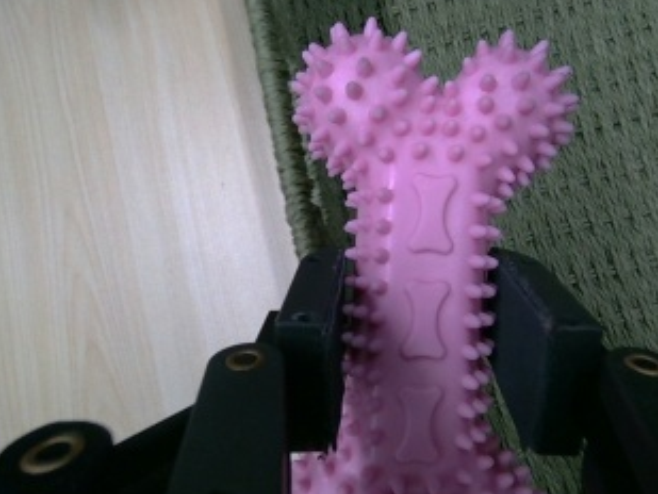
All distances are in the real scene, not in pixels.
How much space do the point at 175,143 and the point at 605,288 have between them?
263mm

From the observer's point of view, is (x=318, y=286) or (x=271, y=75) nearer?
(x=318, y=286)

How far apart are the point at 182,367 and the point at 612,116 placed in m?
0.280

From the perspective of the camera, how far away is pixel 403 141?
80 mm

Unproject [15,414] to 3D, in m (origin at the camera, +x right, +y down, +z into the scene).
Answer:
(-0.185, 0.099, 0.290)

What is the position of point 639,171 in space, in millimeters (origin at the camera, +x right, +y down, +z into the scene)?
(167, -41, 233)

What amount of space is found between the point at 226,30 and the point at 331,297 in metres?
0.276

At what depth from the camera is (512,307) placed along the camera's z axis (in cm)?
7.9

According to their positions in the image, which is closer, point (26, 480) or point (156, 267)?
point (26, 480)

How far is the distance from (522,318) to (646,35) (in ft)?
0.852

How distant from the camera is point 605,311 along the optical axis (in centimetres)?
22.6

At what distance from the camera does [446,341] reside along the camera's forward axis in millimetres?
76

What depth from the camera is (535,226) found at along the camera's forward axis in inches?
9.43

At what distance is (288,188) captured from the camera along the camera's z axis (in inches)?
5.73

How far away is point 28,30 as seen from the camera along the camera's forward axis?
336 millimetres

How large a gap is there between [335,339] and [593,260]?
0.684 ft

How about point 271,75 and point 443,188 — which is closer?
point 443,188

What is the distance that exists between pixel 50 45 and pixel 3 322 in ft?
0.609

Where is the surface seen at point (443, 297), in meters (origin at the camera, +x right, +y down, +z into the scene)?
(0.020, 0.008, 0.077)

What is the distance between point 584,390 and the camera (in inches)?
2.65

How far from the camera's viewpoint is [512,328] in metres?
0.078

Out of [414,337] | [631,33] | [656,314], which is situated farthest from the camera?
[631,33]

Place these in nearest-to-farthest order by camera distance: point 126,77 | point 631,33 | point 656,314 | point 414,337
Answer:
point 414,337 → point 656,314 → point 631,33 → point 126,77
